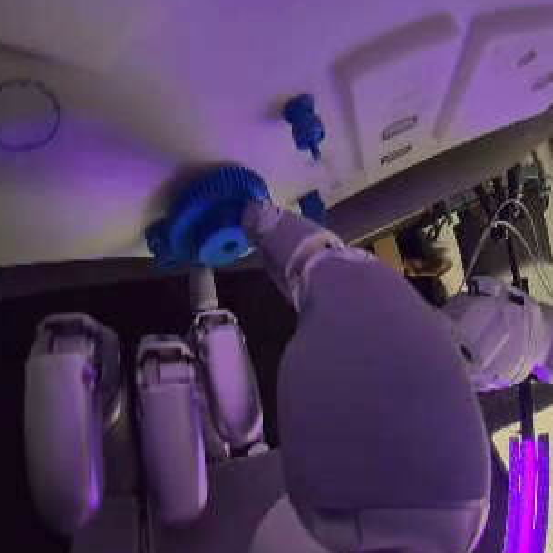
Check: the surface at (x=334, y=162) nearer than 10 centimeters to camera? No.
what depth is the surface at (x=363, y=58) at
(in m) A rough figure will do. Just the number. 0.08
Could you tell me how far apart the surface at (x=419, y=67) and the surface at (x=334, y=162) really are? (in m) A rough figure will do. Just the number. 0.08
